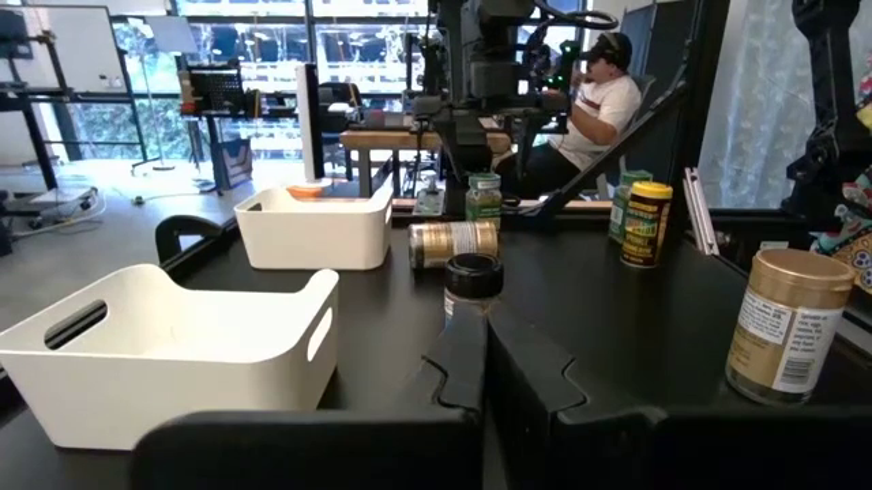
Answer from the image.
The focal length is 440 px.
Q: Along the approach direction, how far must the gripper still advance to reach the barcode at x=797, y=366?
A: About 18.1 cm
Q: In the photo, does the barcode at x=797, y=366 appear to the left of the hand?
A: No
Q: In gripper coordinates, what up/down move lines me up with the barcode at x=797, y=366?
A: Down: 13.9 cm
